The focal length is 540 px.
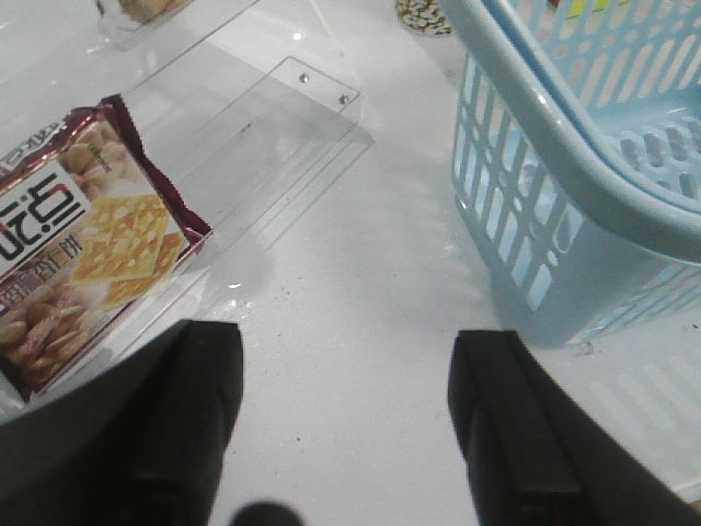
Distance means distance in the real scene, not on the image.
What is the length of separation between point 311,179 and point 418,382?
18.6 cm

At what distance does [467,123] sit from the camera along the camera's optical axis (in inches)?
13.80

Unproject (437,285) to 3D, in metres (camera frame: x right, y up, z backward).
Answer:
(0.062, -0.034, -0.385)

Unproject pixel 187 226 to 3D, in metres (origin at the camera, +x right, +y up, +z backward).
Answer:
(-0.113, 0.009, -0.372)

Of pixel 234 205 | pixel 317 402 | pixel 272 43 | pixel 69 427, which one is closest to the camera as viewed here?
pixel 69 427

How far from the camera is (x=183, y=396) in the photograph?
8.9 cm

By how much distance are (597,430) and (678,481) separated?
0.30m

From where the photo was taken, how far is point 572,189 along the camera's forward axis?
0.694 feet

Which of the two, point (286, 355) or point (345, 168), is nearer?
point (286, 355)

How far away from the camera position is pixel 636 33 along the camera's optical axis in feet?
1.28

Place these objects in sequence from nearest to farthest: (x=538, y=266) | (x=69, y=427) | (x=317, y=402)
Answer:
(x=69, y=427) → (x=538, y=266) → (x=317, y=402)

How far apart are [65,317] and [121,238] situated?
0.06 meters

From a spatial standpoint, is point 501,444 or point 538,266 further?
point 538,266

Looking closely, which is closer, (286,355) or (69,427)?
(69,427)

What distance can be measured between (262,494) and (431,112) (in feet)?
1.09

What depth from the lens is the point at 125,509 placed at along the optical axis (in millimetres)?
74

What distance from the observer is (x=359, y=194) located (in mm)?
431

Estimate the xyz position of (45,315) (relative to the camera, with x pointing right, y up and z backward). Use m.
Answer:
(-0.173, -0.043, -0.306)

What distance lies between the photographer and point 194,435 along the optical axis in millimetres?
80

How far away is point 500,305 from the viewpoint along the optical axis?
1.232ft

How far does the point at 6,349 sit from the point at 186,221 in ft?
0.42

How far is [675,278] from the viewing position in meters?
0.27

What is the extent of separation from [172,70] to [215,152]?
11.9 centimetres
